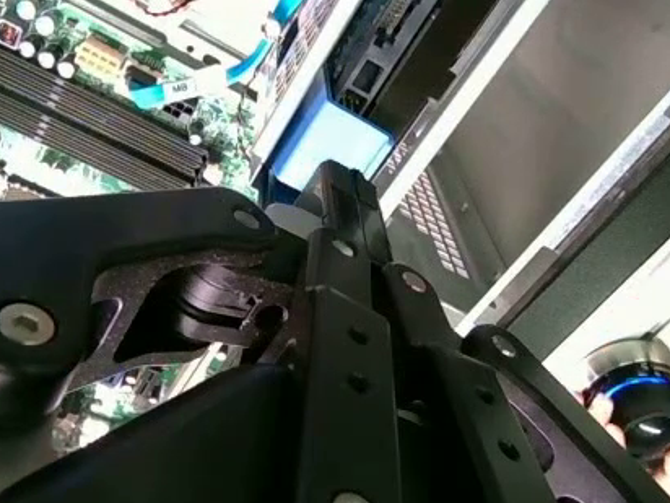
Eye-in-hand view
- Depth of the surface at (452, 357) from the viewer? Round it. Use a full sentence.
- In camera coordinates, the surface at (452, 357) has a depth of 4 in.
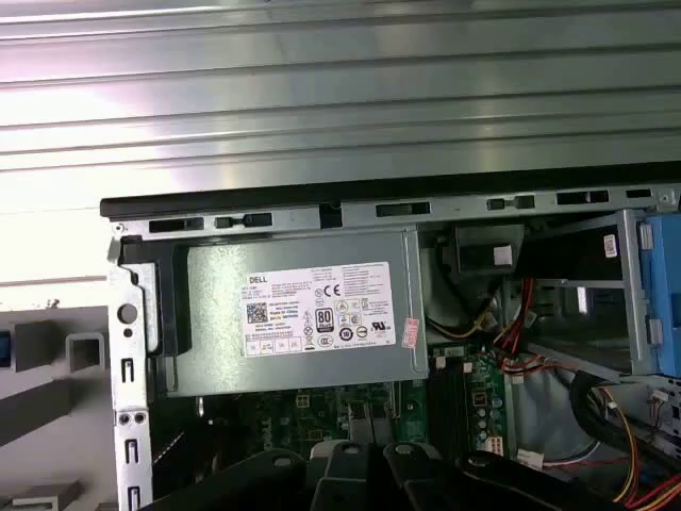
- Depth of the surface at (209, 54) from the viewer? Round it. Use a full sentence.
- In camera coordinates, the surface at (209, 54) has a depth of 15 in.
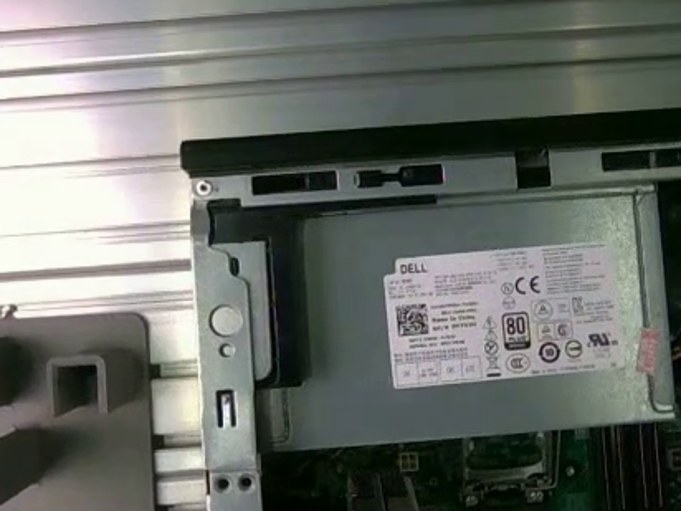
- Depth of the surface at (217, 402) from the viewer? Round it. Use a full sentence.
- In camera coordinates, the surface at (217, 402) has a depth of 8 in.
